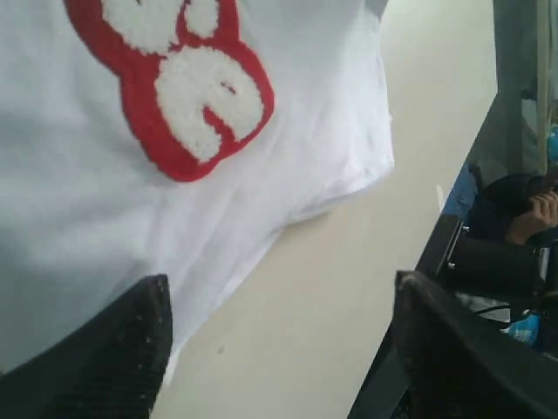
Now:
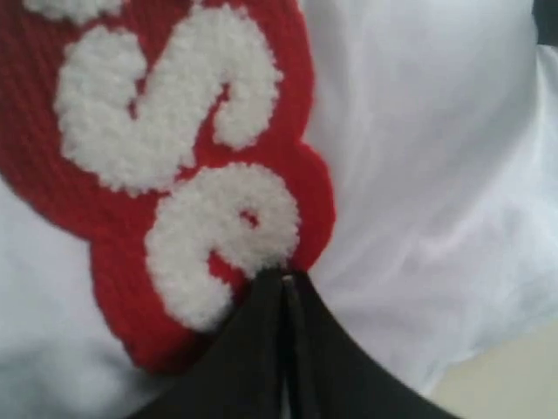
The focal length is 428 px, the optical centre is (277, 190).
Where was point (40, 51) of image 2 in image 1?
out of view
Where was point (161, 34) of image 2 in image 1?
out of view
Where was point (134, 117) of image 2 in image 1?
moved
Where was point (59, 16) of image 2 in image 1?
out of view
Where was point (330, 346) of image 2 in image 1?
on the gripper
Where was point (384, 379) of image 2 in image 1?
on the gripper
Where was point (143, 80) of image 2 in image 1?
out of view
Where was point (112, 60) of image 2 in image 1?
out of view
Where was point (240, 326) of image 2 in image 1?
on the gripper
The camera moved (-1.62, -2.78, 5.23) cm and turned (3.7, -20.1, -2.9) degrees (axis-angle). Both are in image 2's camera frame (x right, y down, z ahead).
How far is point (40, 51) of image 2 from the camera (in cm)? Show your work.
Same point in image 1: out of view, so can't triangulate
Depth ≈ 7.1 cm
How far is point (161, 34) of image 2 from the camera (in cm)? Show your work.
Same point in image 1: out of view, so can't triangulate
Depth ≈ 8.1 cm
